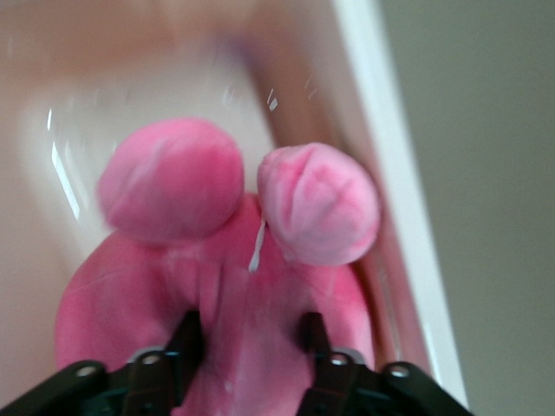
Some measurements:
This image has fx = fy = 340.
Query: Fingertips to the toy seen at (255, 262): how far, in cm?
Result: About 3.7 centimeters
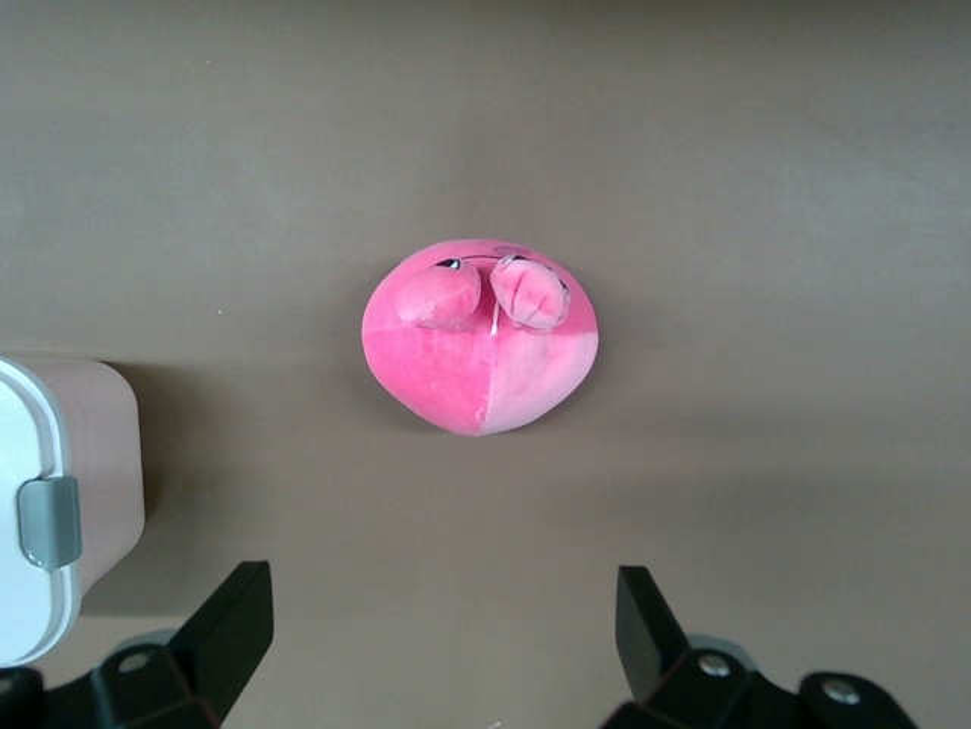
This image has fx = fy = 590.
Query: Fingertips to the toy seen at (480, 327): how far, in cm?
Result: About 25.2 centimeters
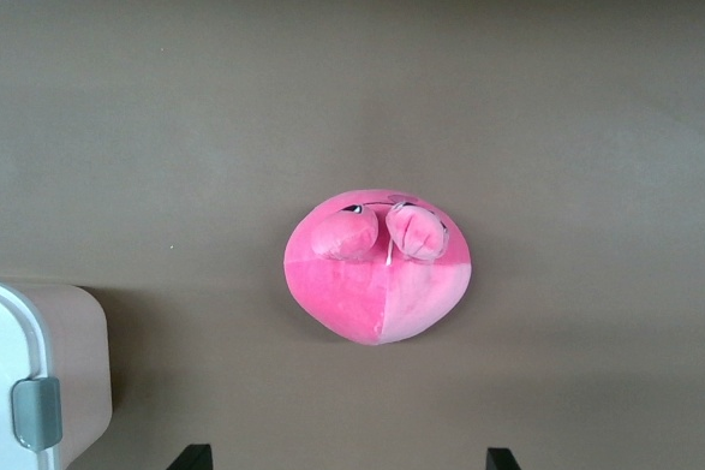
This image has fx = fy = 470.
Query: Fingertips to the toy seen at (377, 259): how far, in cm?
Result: About 25.3 centimeters
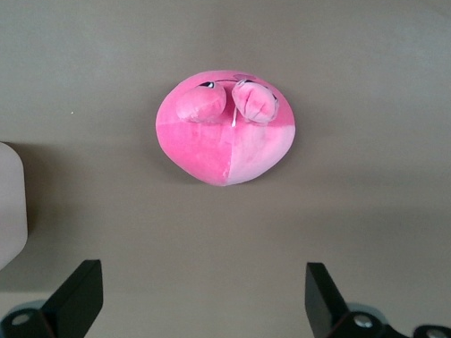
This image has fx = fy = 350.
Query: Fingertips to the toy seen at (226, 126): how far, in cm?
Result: About 25.1 centimeters
